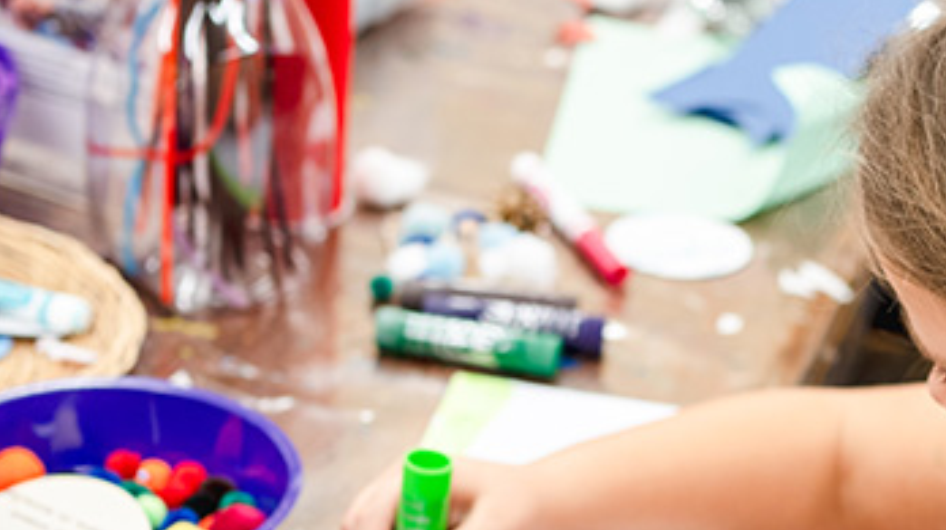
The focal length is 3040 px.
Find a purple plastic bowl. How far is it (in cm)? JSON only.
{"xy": [82, 447], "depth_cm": 133.4}
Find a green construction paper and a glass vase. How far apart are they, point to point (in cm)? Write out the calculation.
Green construction paper: at (680, 145), depth ≈ 170.9 cm
Glass vase: at (210, 85), depth ≈ 146.2 cm
Difference across the image ≈ 22.1 cm
Depth difference = 170.9 − 146.2 = 24.7 cm
Total distance = √(difference across the image² + depth difference²) = √(22.1² + 24.7²) = 33.1 cm
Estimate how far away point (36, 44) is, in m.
1.559
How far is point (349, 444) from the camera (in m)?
1.400
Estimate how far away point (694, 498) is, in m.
1.368
